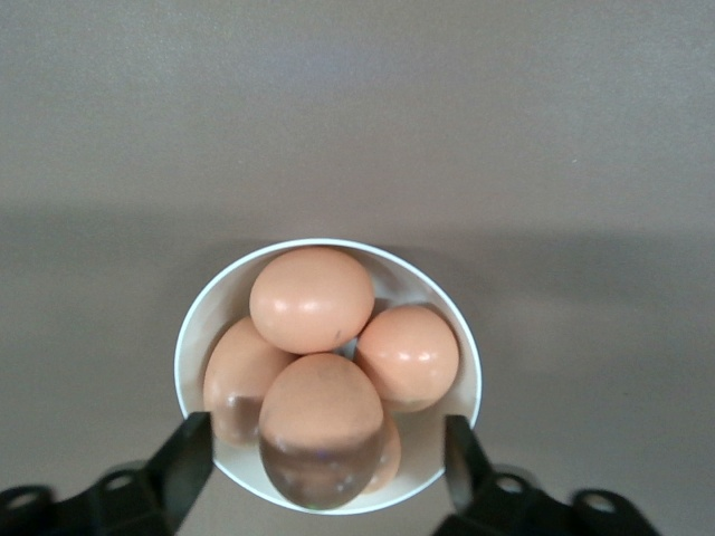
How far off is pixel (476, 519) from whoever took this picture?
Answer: 9 centimeters.
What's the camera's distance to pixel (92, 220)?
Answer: 20 centimeters.
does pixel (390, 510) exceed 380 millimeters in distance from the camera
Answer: Nope.
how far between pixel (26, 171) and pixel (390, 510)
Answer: 25 centimeters.
